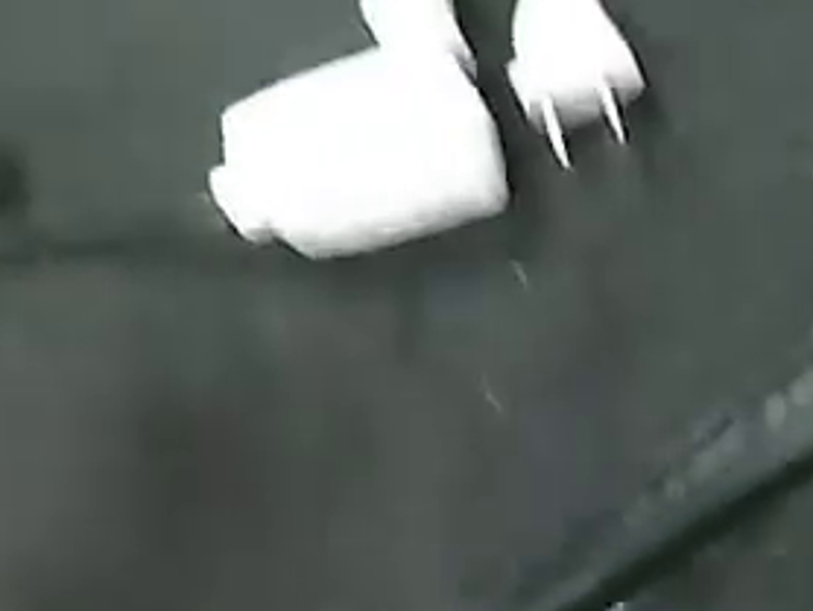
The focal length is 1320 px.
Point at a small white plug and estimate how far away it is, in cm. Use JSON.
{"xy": [574, 71], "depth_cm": 26.9}
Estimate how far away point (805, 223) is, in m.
0.26
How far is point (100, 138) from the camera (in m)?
0.32
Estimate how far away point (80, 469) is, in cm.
30.7
